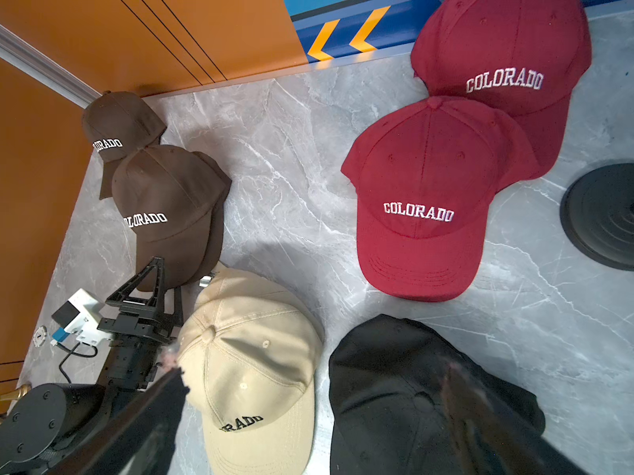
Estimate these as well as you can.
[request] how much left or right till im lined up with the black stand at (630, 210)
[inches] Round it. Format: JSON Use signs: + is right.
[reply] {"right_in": 13}
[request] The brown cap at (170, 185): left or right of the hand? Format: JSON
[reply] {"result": "left"}
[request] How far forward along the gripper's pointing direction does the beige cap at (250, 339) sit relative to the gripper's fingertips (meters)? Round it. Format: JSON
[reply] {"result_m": 0.16}
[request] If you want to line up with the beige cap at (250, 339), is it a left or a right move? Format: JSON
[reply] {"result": "left"}
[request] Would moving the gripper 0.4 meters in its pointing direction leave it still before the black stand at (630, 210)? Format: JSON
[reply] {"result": false}
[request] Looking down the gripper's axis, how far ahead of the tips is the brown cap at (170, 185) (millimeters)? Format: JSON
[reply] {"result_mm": 353}
